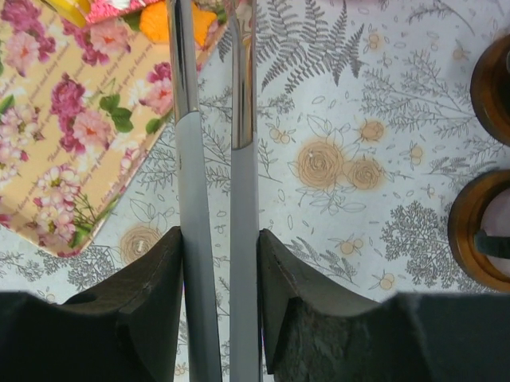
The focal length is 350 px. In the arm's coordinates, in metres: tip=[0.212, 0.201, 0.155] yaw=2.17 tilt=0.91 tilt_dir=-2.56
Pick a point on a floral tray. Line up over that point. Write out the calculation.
Floral tray: pixel (29, 99)
Going straight down, the gripper lands at: (221, 222)
Gap right in the picture ~ -0.165 m
Gap up in the picture ~ 0.106 m
Picture right, in the arm's axes = (cos(yaw), sin(yaw)) = (cos(2.17), sin(2.17)) = (-0.564, 0.826)
Picture up, in the arm's axes = (-sin(yaw), cos(yaw)) = (-0.826, -0.564)
Move = gap right * picture right + gap up * picture up = -0.165 * (-0.564, 0.826) + 0.106 * (-0.826, -0.564) = (0.006, -0.196) m
Target = tip + move = (0.212, 0.201) + (0.006, -0.196) = (0.218, 0.005) m
Length of the move = sqrt(0.006**2 + (-0.196)**2) = 0.196 m
Already lined up (within 0.02 m)? 0.196 >= 0.02, so no
